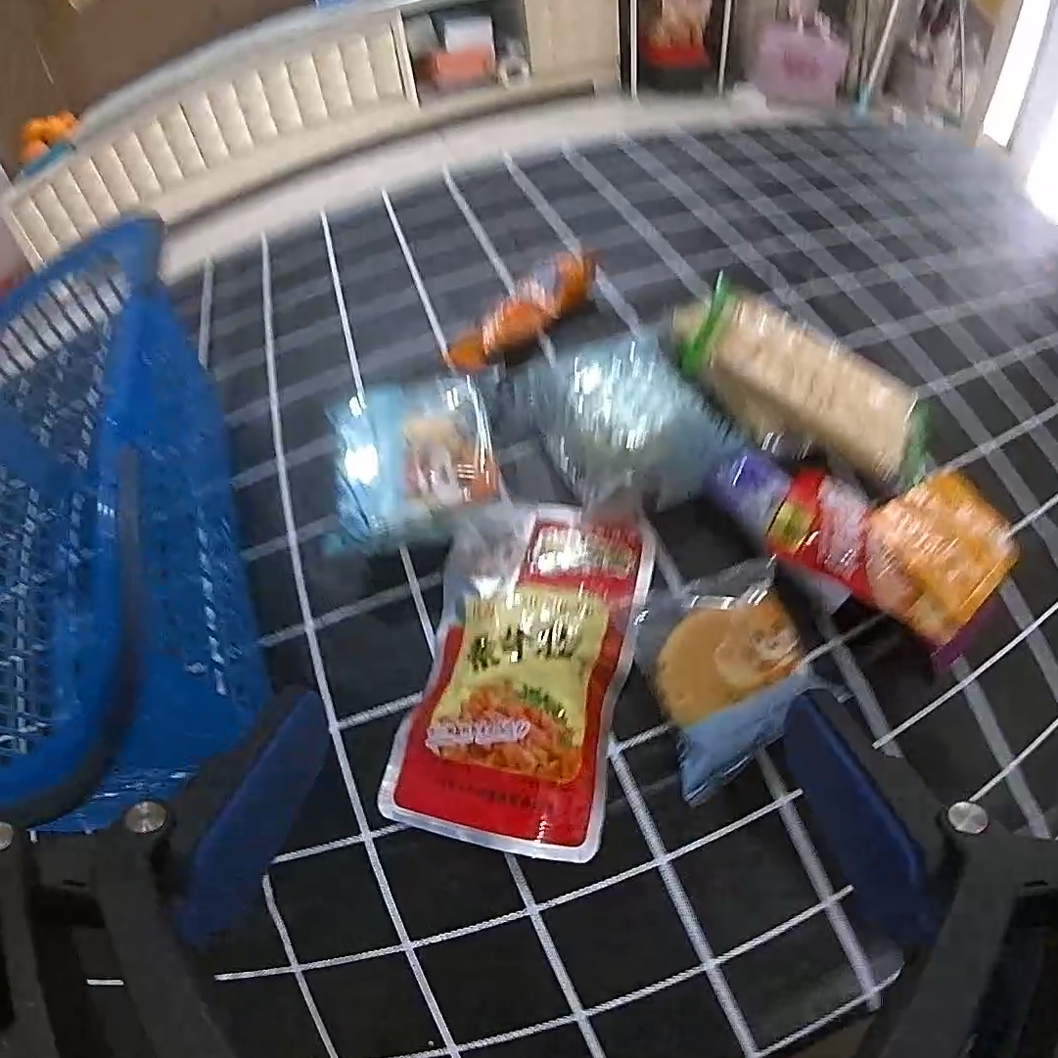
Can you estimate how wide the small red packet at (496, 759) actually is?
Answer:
58 mm
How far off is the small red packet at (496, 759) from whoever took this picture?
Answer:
170 mm
